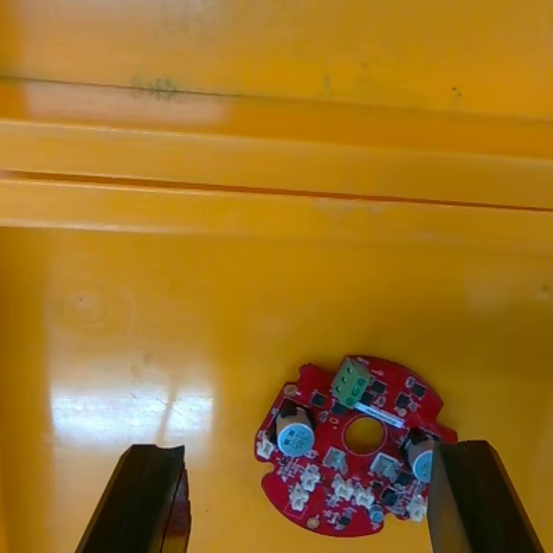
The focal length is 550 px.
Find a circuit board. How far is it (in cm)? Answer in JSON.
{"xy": [318, 475], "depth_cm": 25.2}
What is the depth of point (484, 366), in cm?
25.5
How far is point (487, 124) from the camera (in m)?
0.22
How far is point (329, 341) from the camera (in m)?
0.25
